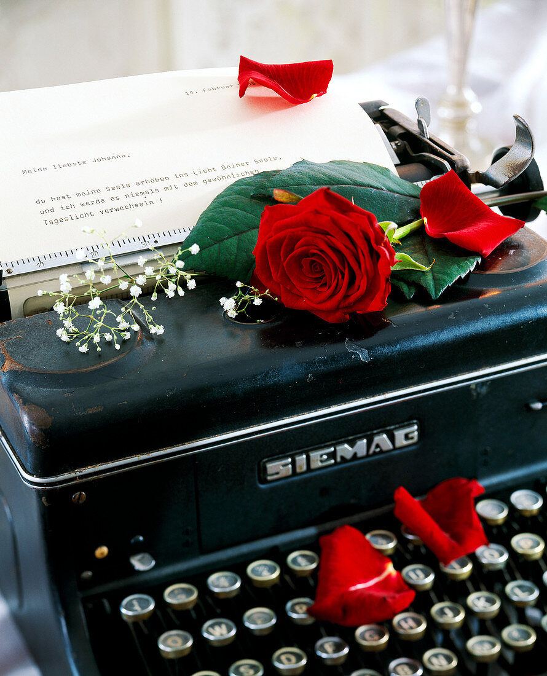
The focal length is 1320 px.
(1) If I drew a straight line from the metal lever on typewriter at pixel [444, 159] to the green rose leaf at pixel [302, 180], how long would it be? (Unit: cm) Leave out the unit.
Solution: 11.4
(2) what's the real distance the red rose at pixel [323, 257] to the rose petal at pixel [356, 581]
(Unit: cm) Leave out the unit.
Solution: 15.0
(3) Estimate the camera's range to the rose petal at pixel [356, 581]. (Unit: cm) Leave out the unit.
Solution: 60.3
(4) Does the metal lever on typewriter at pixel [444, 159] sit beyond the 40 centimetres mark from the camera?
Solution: Yes.
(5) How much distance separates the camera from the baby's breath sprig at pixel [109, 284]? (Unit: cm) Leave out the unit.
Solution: 63.3
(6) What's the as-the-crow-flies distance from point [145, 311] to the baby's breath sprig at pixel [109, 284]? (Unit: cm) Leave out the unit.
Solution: 4.5
